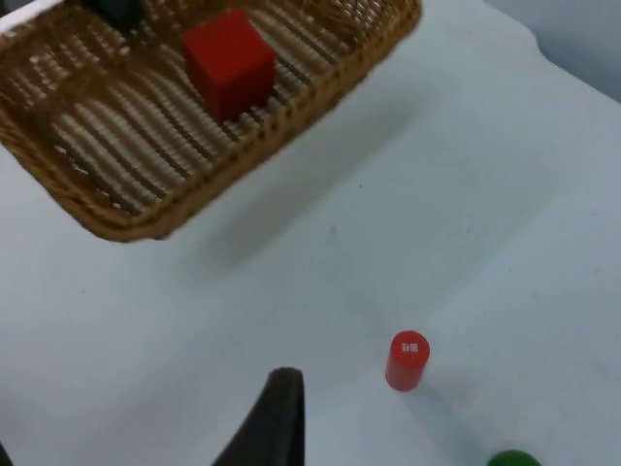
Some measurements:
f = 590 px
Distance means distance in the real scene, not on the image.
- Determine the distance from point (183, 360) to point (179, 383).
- about 2.0 cm
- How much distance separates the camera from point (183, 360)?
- about 50.5 cm
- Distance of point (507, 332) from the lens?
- about 50.7 cm
